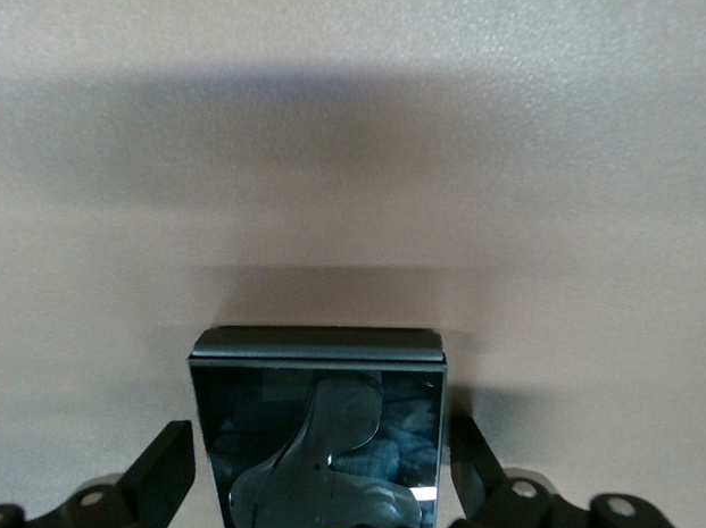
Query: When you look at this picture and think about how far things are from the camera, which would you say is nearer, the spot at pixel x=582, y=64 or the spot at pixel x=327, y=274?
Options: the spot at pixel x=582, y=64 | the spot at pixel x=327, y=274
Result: the spot at pixel x=582, y=64
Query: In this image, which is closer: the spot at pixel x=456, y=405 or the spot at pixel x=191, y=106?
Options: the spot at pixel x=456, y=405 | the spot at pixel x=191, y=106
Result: the spot at pixel x=191, y=106
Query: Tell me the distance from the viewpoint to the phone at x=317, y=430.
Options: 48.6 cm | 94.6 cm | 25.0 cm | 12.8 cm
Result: 12.8 cm
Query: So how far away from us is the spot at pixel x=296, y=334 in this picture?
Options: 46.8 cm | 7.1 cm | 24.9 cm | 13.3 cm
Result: 13.3 cm
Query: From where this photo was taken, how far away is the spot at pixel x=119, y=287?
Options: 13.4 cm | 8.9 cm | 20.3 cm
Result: 13.4 cm
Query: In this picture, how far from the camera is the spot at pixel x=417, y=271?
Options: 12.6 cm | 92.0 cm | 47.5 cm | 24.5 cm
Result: 12.6 cm
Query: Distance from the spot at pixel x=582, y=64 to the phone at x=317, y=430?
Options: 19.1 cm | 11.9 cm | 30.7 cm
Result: 11.9 cm
